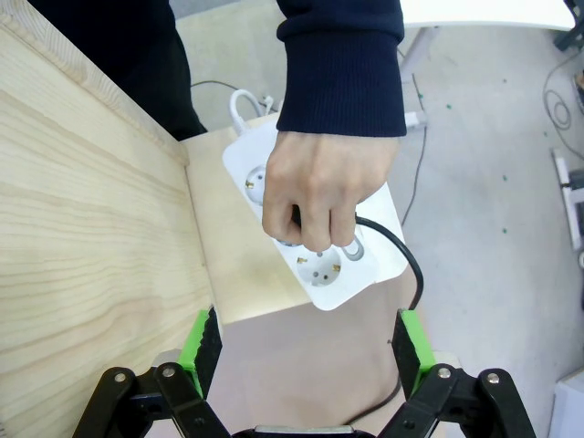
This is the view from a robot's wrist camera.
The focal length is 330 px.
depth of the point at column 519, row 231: 130 cm
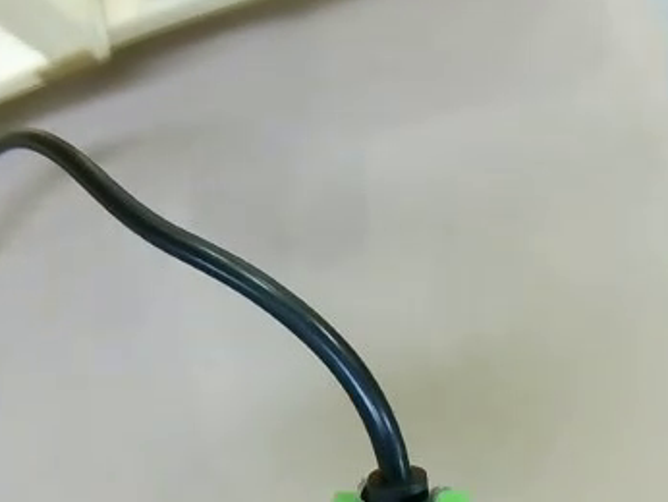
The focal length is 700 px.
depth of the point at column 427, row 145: 29 cm
